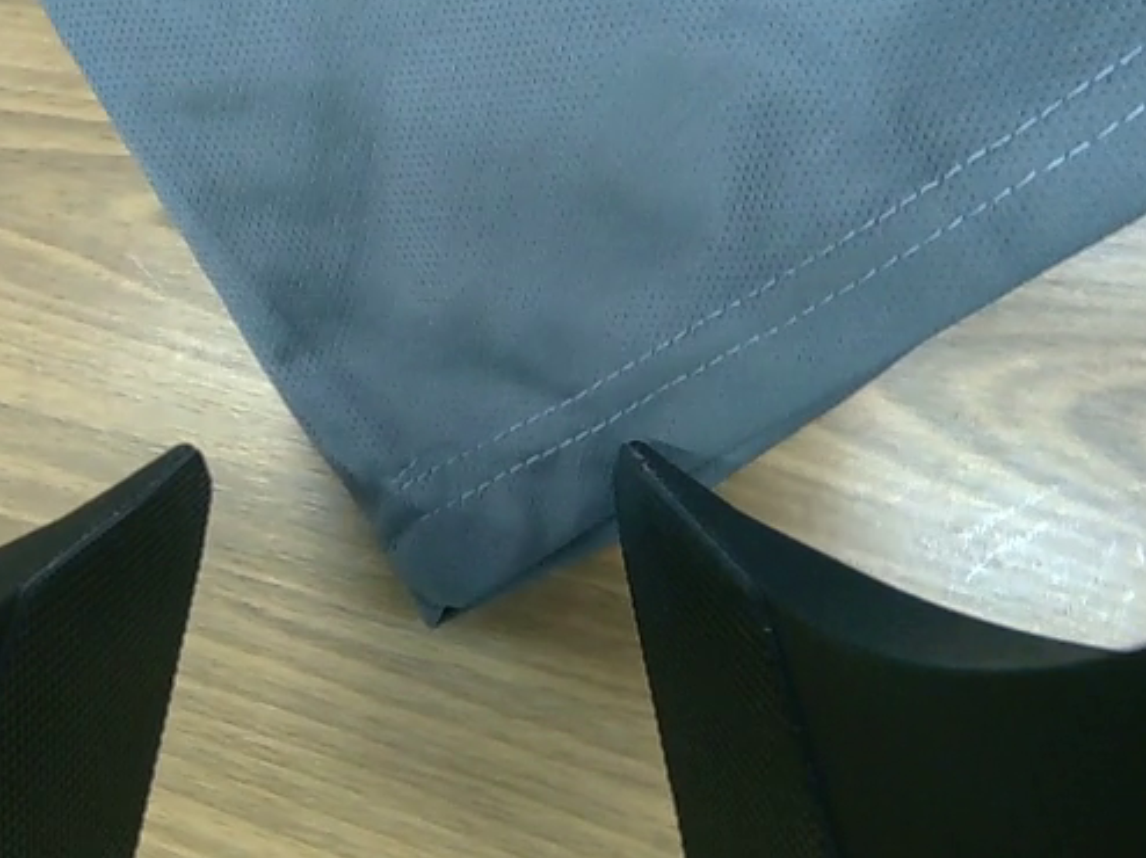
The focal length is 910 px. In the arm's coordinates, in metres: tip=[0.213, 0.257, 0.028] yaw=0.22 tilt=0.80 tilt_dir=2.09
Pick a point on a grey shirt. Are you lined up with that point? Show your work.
Grey shirt: pixel (622, 91)
Going straight down, the gripper lands at: (429, 450)
Error right in the image ≈ 0.033 m
Error up in the image ≈ 0.060 m
Image right, in the arm's axes = (cos(yaw), sin(yaw)) = (cos(0.22), sin(0.22)) = (0.976, 0.218)
Image up, in the arm's axes = (-sin(yaw), cos(yaw)) = (-0.218, 0.976)
Move = error right × image right + error up × image up = 0.033 × (0.976, 0.218) + 0.060 × (-0.218, 0.976) = (0.019, 0.066) m
Goal = tip + move = (0.213, 0.257) + (0.019, 0.066) = (0.232, 0.323) m
Length of the move = √(0.019² + 0.066²) = 0.069 m
Lined up (within 0.02 m)? 0.069 ≥ 0.02, so no
